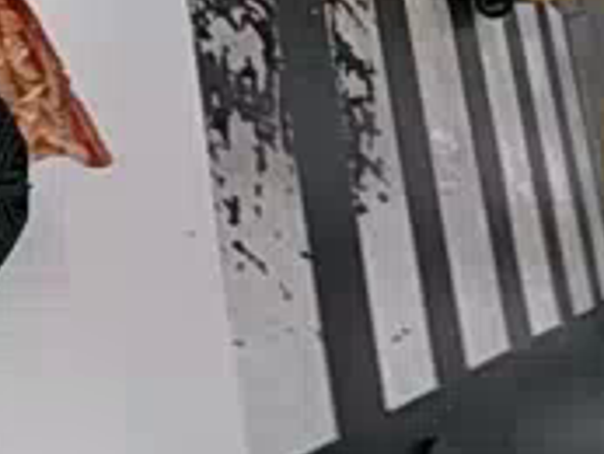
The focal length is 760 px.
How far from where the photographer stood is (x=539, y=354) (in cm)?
384.8

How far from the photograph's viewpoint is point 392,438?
2.399 meters

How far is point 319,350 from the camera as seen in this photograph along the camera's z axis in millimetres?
2105

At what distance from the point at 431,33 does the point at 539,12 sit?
2.291 m

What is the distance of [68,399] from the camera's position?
0.430 meters

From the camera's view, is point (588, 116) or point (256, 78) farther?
point (588, 116)

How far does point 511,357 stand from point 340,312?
5.044ft

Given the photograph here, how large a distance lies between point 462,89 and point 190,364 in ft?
10.521

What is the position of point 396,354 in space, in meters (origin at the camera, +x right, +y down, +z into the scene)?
(0.301, 0.409, 2.507)

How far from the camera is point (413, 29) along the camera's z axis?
123.41 inches

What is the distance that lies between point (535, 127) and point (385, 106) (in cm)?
213.4

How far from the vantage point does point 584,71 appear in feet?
20.499

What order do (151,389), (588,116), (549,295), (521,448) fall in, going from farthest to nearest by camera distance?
(588,116), (549,295), (521,448), (151,389)

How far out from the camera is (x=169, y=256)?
0.523 m

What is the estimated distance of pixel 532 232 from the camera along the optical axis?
161.62 inches

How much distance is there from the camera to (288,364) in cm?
196.9

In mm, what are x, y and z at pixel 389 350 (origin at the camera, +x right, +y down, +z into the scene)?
(274, 391, 2462)

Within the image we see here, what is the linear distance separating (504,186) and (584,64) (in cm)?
302.0

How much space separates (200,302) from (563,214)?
455.8 cm

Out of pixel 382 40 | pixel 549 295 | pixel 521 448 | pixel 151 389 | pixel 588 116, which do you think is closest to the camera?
pixel 151 389

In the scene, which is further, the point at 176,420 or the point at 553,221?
the point at 553,221

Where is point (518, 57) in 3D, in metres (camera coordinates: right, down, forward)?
(1.279, -1.011, 4.513)

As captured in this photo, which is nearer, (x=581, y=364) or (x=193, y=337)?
(x=193, y=337)
